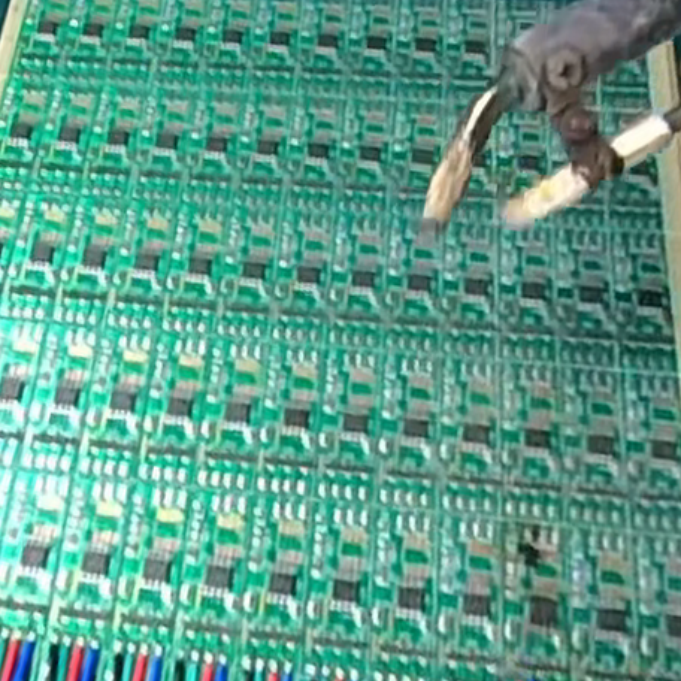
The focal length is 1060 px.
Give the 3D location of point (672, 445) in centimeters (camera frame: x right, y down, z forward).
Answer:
(6.4, 1.9, 22.1)

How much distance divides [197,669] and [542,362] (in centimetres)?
9.1

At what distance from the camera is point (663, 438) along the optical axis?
0.222 metres

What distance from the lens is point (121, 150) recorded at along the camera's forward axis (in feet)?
0.803

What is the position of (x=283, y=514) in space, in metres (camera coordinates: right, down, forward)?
(-0.012, 0.033, 0.214)

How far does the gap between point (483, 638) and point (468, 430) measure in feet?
0.127

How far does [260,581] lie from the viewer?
20.9 centimetres

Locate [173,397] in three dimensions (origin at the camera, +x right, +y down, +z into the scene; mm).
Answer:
(-35, 12, 222)

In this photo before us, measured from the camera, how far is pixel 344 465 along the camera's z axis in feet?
0.715

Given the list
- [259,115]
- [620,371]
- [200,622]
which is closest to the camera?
[200,622]

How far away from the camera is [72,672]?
20.1cm

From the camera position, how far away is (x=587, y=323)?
0.231 metres

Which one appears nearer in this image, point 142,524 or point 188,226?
point 142,524

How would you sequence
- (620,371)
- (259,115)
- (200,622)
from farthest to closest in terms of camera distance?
(259,115) > (620,371) > (200,622)

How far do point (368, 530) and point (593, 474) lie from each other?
0.045 meters

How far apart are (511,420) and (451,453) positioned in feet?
0.046

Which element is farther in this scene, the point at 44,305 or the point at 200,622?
the point at 44,305

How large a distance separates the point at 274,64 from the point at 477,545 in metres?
0.122

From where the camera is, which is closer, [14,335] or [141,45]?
[14,335]

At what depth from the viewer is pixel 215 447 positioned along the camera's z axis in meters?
0.218

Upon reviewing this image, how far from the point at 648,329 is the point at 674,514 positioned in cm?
3.8

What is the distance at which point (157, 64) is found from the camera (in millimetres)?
256

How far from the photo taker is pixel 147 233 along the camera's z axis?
0.774 feet
